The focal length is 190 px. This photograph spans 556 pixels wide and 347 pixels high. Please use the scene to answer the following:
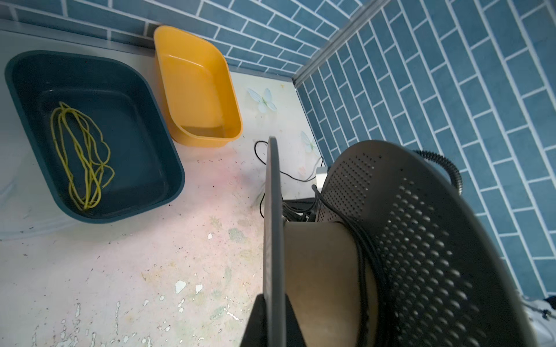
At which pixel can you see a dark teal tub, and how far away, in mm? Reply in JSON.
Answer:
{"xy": [90, 58], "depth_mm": 306}

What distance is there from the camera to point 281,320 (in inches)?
2.40

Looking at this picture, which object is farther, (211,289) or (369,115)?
(369,115)

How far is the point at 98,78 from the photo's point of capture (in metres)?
0.335

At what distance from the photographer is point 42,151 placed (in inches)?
10.02

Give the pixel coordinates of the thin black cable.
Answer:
(360, 255)

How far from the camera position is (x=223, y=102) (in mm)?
512

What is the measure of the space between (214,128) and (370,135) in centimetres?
55.1

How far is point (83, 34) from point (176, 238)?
41.8 centimetres

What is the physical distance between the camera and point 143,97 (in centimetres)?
36.4

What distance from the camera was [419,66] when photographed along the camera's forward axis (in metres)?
0.573

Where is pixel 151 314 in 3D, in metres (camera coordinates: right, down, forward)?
(-0.196, 0.193, 0.322)

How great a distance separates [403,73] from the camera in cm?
60.1

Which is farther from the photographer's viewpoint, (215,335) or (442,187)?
(215,335)

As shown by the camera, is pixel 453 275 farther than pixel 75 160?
No

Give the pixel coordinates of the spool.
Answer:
(272, 210)

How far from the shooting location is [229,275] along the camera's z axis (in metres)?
0.421

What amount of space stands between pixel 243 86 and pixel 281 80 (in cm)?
23.1

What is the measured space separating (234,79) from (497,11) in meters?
0.656

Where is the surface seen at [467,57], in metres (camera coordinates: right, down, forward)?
(0.509, -0.322, 0.506)
